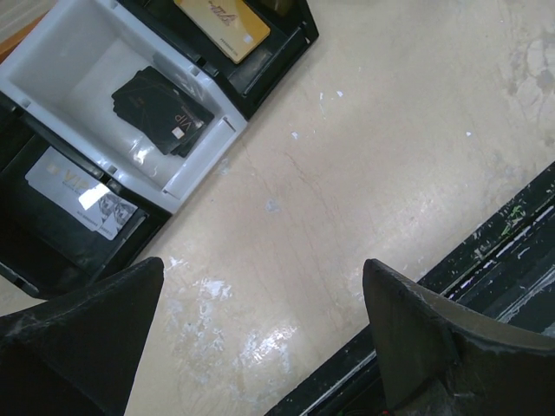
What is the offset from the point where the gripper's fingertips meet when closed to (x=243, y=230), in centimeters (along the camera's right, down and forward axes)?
(-3.5, -0.3, 23.1)

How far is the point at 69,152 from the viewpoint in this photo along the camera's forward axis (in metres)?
0.285

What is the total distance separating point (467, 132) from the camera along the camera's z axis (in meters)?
0.405

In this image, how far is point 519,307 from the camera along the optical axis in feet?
1.332

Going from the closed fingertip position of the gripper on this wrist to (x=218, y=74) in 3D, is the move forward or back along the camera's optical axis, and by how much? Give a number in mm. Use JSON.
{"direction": "forward", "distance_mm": 149}

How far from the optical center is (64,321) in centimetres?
7.9

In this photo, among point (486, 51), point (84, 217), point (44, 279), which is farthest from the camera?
point (486, 51)

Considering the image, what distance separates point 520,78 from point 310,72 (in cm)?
26.3

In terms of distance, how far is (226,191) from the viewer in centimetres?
37.7

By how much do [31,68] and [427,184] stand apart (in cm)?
41.7

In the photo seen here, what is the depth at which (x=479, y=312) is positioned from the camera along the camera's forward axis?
0.406 meters

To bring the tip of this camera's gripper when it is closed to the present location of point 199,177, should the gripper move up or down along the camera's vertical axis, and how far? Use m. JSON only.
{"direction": "up", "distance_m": 0.059}

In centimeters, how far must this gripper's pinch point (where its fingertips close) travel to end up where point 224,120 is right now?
22.0

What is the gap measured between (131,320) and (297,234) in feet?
0.913

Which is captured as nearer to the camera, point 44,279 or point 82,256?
point 44,279

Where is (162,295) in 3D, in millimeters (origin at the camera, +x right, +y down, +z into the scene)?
(-132, 93, 371)

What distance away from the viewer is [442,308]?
9.0cm

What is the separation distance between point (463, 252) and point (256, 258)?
0.823ft

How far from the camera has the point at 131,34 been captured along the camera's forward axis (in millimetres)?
307

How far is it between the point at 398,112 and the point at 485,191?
145 millimetres

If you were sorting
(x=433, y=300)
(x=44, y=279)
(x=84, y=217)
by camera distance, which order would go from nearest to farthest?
(x=433, y=300) < (x=44, y=279) < (x=84, y=217)

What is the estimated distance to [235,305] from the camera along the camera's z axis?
0.380 meters

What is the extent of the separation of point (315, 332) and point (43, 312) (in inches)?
13.43

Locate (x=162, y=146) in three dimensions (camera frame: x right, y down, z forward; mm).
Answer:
(-127, -69, 359)

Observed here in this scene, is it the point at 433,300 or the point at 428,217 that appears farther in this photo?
the point at 428,217

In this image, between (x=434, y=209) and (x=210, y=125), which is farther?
(x=434, y=209)

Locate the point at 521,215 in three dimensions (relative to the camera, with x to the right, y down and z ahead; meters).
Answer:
(0.297, 0.005, 0.414)
